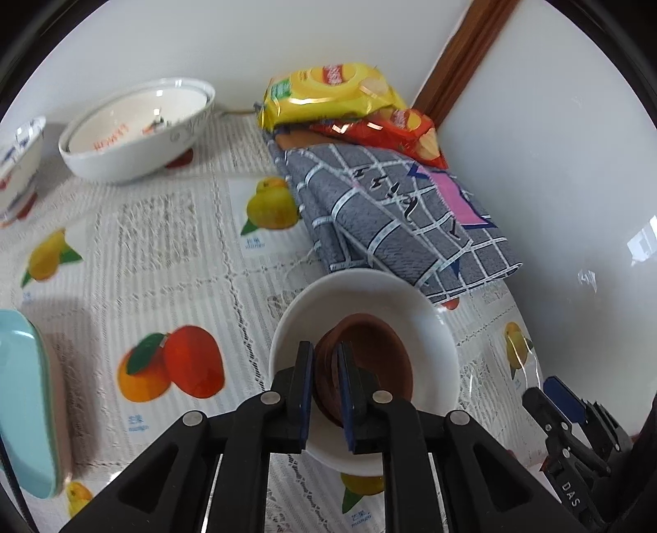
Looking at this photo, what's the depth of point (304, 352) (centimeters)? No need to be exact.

Somewhere near 10 centimeters.

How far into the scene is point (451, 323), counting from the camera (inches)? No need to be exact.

Roughly 9 inches.

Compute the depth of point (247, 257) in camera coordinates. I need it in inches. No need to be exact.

Its depth is about 8 inches.

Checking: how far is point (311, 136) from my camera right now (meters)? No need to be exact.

Somewhere near 0.30 meters.

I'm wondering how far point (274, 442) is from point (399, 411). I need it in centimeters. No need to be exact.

About 4 centimeters, straight-line.

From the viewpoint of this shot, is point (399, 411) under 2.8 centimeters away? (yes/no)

No.

